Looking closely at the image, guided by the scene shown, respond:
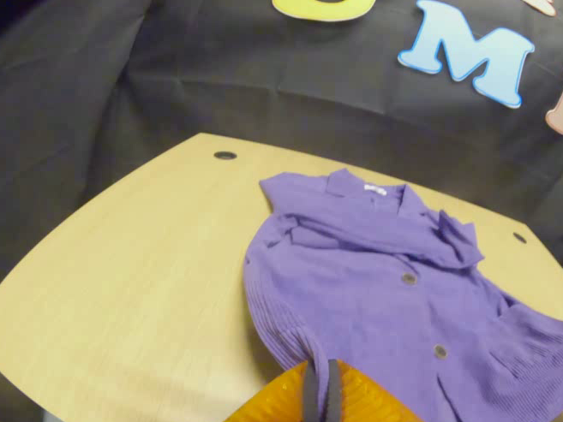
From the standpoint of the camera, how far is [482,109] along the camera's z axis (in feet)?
1.914

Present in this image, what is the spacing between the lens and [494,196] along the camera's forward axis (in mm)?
712

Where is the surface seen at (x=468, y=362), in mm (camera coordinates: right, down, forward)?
(227, 211, 230)

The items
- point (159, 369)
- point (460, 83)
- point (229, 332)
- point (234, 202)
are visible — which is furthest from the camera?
point (460, 83)

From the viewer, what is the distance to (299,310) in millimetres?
292

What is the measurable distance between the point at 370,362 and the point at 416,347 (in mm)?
71

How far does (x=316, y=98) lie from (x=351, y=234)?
1.726 feet

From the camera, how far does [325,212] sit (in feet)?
1.503

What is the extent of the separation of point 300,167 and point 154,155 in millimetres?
653

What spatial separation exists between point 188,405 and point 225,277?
188 millimetres

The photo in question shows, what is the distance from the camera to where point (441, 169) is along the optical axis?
2.379 feet

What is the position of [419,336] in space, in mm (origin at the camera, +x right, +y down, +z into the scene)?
(167, 175, 272)

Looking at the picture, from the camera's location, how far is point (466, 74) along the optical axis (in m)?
0.547

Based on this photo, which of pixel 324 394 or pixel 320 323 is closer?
pixel 324 394

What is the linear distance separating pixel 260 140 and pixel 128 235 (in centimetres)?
58.6

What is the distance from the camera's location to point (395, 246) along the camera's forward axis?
1.320 feet

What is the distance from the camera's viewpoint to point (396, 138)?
0.724 metres

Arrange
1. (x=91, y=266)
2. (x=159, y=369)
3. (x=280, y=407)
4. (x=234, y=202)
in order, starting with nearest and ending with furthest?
1. (x=280, y=407)
2. (x=159, y=369)
3. (x=91, y=266)
4. (x=234, y=202)

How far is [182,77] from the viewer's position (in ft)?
2.655

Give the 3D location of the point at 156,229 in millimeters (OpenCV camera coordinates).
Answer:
(-199, 29, 402)

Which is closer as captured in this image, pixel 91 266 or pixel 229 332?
pixel 229 332

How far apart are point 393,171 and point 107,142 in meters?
1.133

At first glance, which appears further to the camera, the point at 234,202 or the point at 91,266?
the point at 234,202
